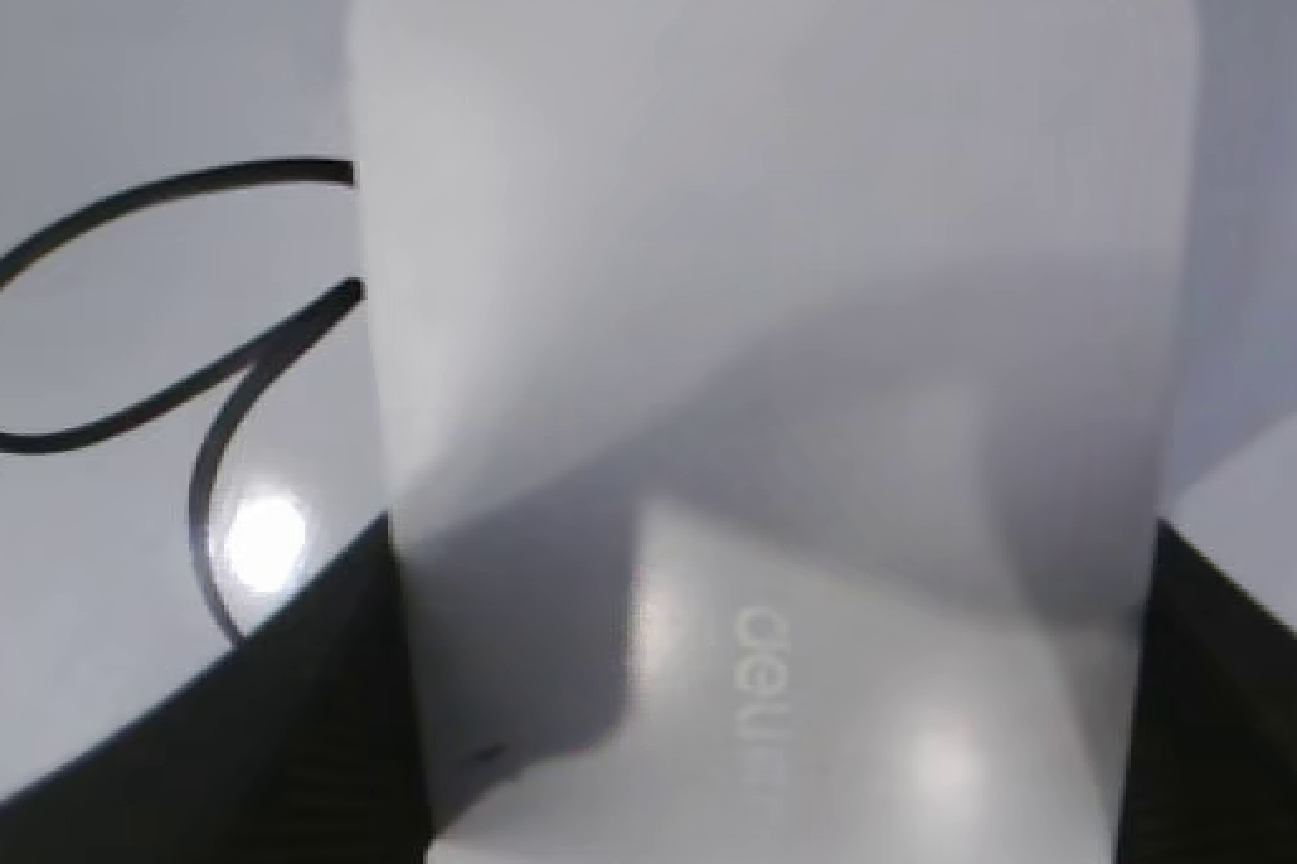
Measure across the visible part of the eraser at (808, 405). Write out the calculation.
Physical span ≈ 6.0 cm
Edge pixels: (381, 405), (1167, 405)
Span in the image = 1167 - 381 = 786 px
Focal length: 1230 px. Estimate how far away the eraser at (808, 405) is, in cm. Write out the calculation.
Depth = focal length · physical span / span in the image = 1230 · 6.0 / 786 = 9.4 cm
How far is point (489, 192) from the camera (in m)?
0.09
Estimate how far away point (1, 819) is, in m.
0.07
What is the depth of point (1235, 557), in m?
0.17
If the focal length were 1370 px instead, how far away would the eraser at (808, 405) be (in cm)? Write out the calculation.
Depth = focal length · physical span / span in the image = 1370 · 6.0 / 786 = 10.5 cm
